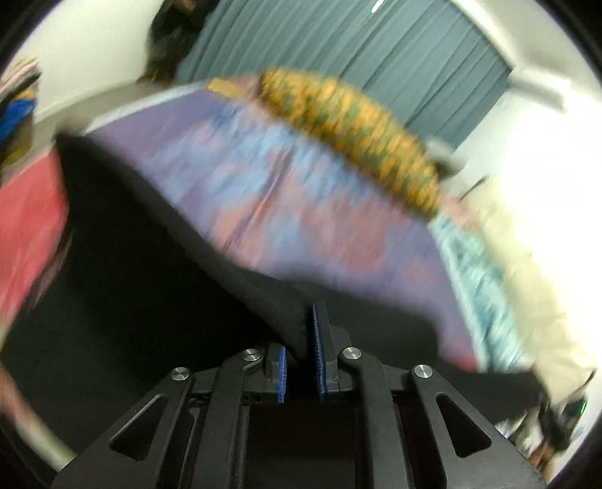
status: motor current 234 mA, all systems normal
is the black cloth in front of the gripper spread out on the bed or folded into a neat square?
spread out
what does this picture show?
a black two-fingered gripper over a bed with a black piece of cloth lying across a purple, blue and pink cover.
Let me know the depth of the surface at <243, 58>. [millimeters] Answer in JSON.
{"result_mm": 1559}
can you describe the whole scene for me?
a gripper reaches toward a black cloth draped over a bed with a colourful purple, blue and pink cover. a yellow and green patterned pillow sits at the far end, with a blue-grey ribbed surface behind it. the walls are white, and part of another gripper seems to peek in at the lower right.
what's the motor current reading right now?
234 mA
